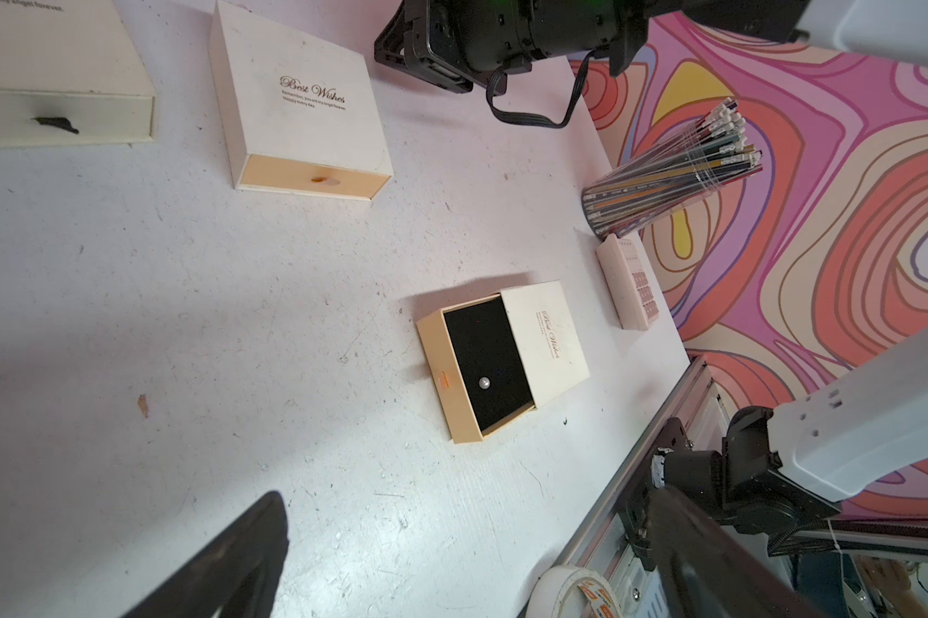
1. if the hand moves 13 centimetres straight ahead, does it still fall short of the box located at (x=502, y=345)
Yes
2. If I wanted my jaws lined up with the box located at (x=502, y=345), how far would I slide sideways? Tell me briefly.
Looks like 3.0 centimetres to the right.
